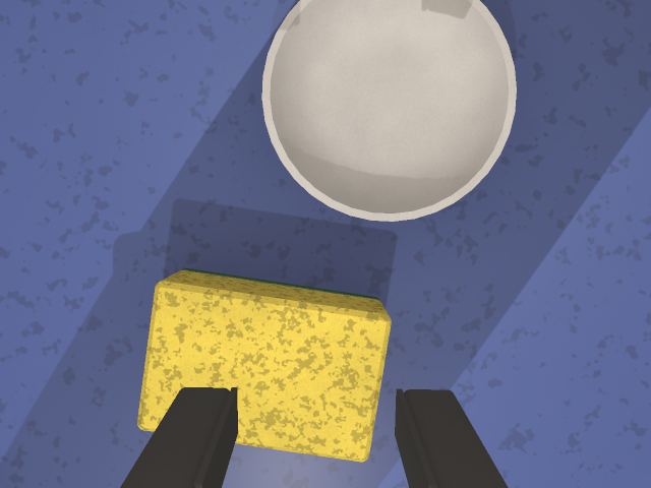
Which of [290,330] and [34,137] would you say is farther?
[34,137]

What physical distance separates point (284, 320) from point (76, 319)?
100mm

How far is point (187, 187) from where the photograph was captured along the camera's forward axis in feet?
0.778

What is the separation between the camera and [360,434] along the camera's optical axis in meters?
0.206

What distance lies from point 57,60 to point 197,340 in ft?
0.430

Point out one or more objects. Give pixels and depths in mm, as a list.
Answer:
- bowl (389, 102): 231 mm
- sponge (273, 359): 203 mm

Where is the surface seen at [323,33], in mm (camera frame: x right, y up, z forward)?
(-1, 83, 222)

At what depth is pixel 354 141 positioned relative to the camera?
0.232 meters

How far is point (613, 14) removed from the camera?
0.233 metres

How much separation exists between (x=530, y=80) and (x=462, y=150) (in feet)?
0.146

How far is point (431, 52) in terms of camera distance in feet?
0.749

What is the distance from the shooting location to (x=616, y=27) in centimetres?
23.3

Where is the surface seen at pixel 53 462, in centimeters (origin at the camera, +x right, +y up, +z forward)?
(-11.9, -9.5, 24.6)

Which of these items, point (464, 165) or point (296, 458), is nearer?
point (464, 165)

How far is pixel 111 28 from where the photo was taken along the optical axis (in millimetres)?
232

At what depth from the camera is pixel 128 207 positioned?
0.780 feet

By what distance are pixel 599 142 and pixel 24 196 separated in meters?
0.242
